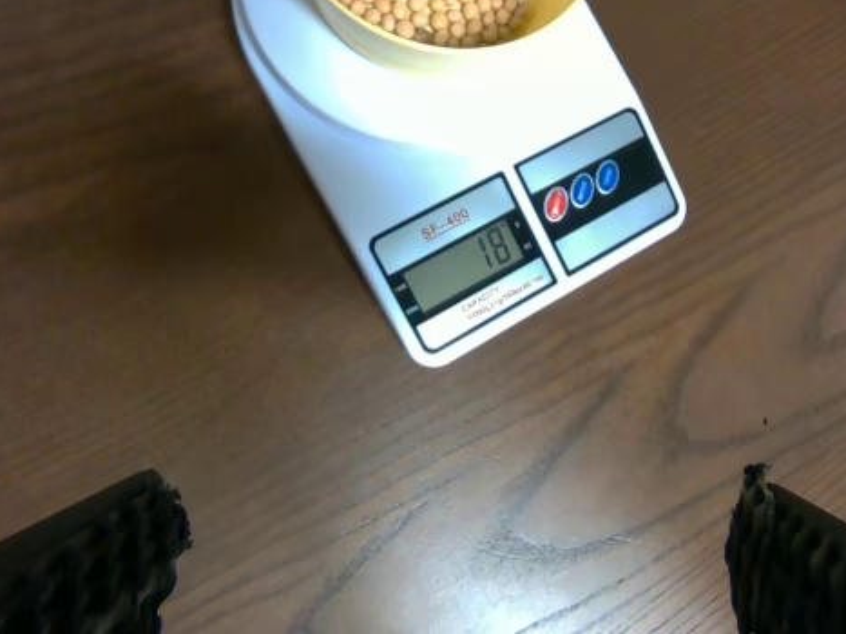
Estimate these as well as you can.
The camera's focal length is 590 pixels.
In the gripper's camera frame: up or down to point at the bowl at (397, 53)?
up
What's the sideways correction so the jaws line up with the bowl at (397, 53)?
left by 0.022 m
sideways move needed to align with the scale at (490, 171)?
right by 0.012 m
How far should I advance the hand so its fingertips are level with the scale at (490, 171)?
0.187 m
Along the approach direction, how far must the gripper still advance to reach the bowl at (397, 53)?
0.150 m
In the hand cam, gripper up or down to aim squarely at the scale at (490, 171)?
up
